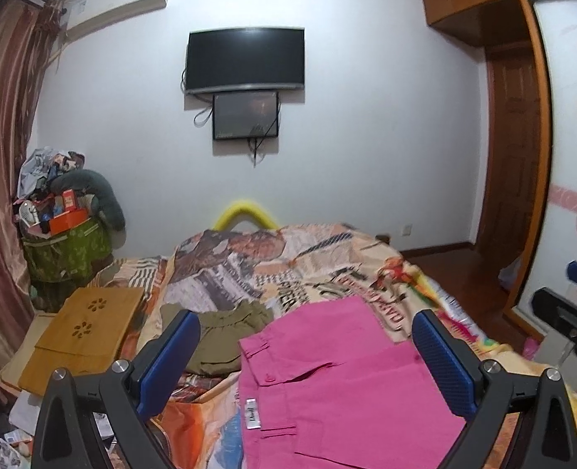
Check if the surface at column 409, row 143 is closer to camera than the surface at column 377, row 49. no
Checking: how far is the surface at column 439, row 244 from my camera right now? approx. 2.12 metres
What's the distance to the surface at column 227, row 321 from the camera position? approx. 0.60 metres
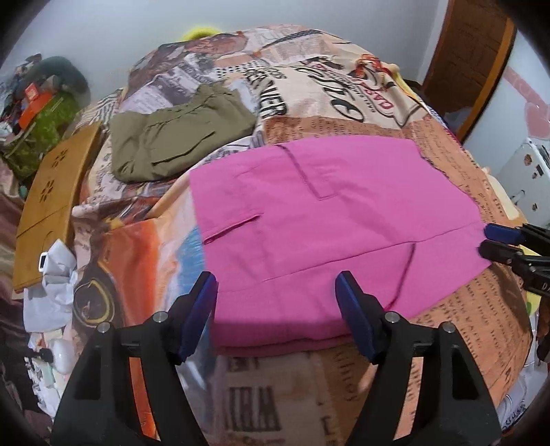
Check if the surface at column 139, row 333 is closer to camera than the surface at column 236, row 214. yes
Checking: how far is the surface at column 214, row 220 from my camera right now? approx. 0.16 metres
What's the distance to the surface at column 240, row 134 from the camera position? approx. 0.29 metres
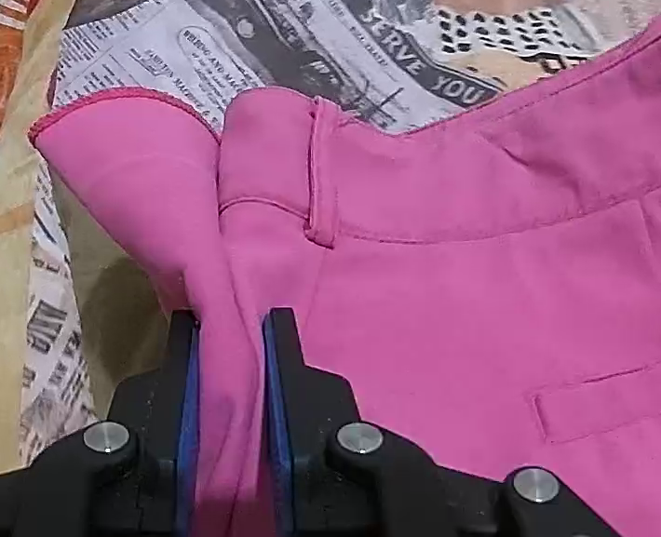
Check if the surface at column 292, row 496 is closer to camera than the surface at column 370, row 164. yes
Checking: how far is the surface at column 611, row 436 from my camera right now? approx. 0.13 metres
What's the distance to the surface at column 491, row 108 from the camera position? approx. 0.19 metres
